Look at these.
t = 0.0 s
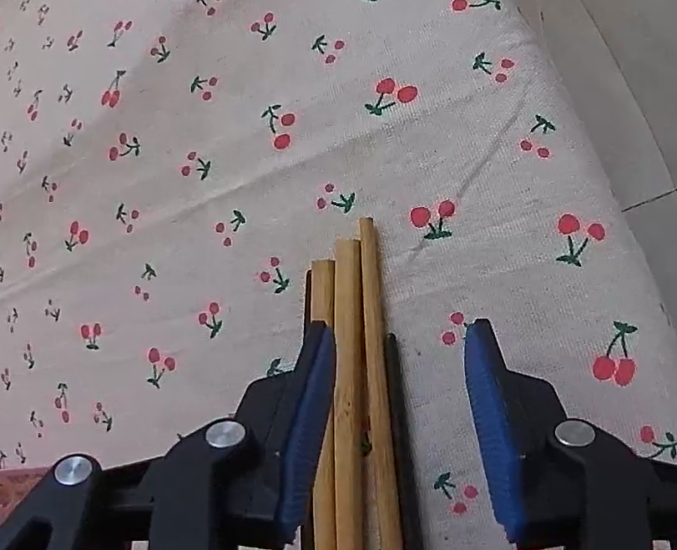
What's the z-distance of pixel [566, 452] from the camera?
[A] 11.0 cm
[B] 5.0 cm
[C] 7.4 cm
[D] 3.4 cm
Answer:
[C]
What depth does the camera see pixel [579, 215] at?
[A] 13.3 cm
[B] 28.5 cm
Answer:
[A]
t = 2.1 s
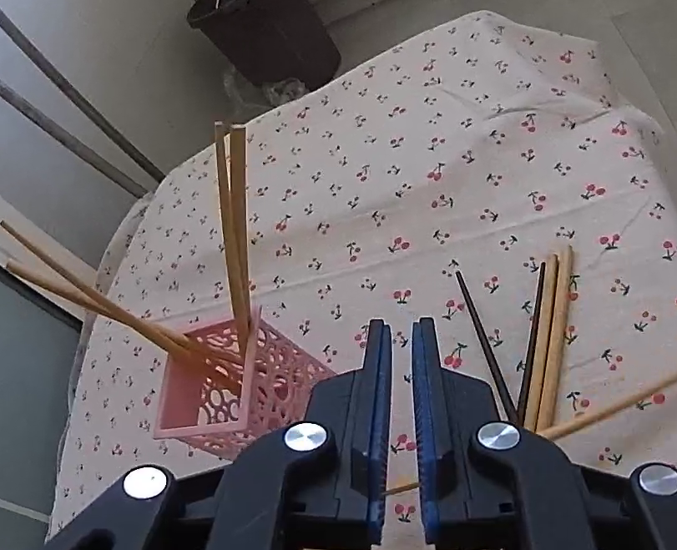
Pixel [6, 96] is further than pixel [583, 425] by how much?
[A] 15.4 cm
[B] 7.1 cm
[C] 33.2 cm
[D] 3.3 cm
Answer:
[C]
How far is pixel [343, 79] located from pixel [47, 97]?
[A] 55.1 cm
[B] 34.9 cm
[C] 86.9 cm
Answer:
[A]
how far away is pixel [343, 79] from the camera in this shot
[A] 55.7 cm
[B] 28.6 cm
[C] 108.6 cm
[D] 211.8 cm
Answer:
[A]
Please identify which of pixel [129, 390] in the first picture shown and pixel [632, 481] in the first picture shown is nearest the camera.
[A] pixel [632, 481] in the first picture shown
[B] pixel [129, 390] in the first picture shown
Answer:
[A]
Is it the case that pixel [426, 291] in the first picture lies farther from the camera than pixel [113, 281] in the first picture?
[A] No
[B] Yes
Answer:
[A]
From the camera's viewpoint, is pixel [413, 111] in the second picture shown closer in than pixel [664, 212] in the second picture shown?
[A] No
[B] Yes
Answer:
[A]
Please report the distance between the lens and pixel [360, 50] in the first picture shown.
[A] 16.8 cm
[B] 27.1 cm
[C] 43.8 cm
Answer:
[A]
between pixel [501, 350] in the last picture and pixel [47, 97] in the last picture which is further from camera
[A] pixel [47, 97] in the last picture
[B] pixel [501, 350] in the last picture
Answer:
[A]
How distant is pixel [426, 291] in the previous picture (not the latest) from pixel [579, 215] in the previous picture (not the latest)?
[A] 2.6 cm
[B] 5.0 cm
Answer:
[B]
